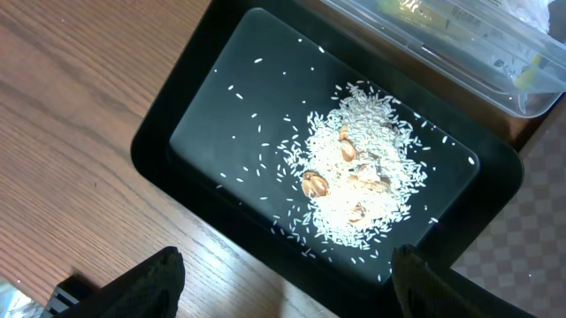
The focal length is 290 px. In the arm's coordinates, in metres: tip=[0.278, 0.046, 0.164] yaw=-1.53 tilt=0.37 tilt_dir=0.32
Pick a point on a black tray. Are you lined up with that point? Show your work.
Black tray: pixel (186, 149)
Where the gripper would land: (303, 177)
Offset right in the picture ≈ -0.115 m
Offset up in the picture ≈ 0.023 m
Picture right, in the arm's axes = (cos(yaw), sin(yaw)) = (cos(-1.53), sin(-1.53)) = (0.041, -0.999)
Picture up, in the arm's axes = (-sin(yaw), cos(yaw)) = (0.999, 0.041)
Move = offset right × picture right + offset up × picture up = -0.115 × (0.041, -0.999) + 0.023 × (0.999, 0.041) = (0.018, 0.116) m
Target = tip + move = (0.278, 0.046) + (0.018, 0.116) = (0.296, 0.162) m
Length of the move = √(0.018² + 0.116²) = 0.117 m
Lined up (within 0.02 m)? 0.117 ≥ 0.02, so no
